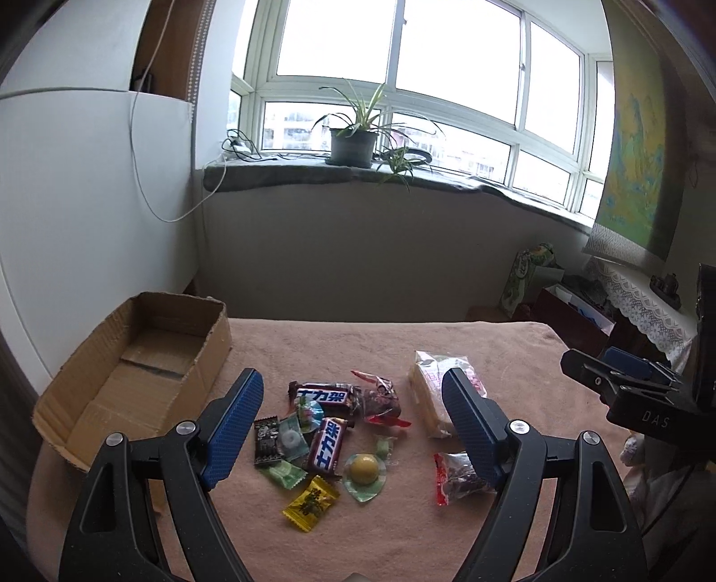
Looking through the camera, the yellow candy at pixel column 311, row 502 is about 18.0 cm away.
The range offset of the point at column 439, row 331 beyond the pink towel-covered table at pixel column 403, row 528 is 25.7 cm.
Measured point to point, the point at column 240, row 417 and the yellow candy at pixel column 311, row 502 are 15.3 cm apart.
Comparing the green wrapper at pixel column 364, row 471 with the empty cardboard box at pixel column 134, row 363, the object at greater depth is the empty cardboard box.
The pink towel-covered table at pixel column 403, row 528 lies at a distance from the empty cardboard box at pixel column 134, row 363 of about 36.6 cm.
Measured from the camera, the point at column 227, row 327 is 32.2 cm away.
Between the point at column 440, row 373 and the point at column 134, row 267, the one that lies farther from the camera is the point at column 134, row 267.
